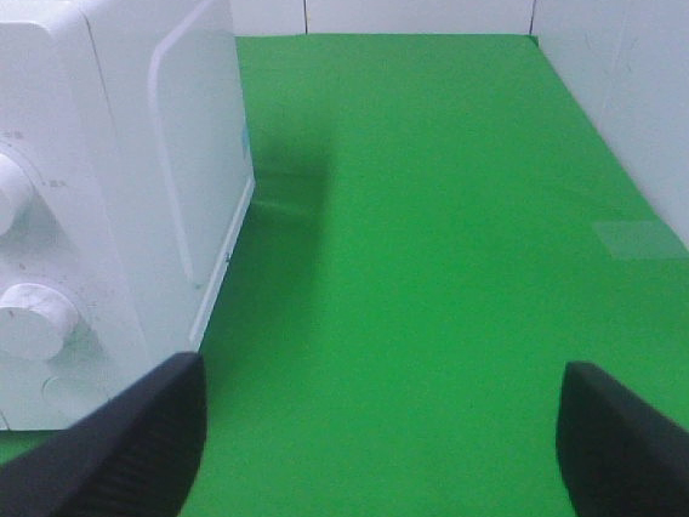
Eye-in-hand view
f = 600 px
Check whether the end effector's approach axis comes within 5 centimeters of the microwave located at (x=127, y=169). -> Nope
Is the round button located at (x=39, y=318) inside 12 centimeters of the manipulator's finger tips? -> Nope
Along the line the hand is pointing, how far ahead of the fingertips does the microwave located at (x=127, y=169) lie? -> 190 millimeters
